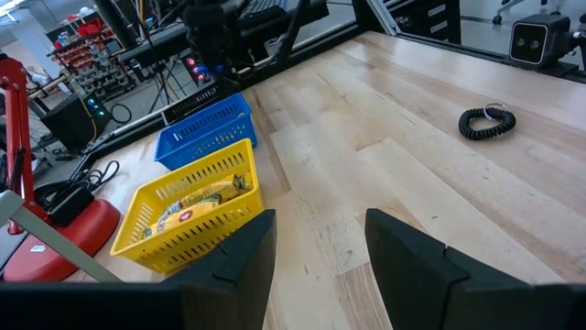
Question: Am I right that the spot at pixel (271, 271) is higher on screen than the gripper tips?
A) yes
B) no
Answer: B) no

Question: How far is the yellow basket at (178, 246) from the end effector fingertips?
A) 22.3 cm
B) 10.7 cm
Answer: A) 22.3 cm

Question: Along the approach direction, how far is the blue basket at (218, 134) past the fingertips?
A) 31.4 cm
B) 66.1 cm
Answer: A) 31.4 cm

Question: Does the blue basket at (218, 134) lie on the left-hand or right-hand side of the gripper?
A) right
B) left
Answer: B) left

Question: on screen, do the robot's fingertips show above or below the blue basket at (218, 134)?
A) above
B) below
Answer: B) below

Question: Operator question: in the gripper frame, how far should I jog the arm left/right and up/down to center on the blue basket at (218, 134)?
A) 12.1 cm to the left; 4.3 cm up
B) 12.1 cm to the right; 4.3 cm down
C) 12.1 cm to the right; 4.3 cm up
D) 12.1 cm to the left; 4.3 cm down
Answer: D) 12.1 cm to the left; 4.3 cm down

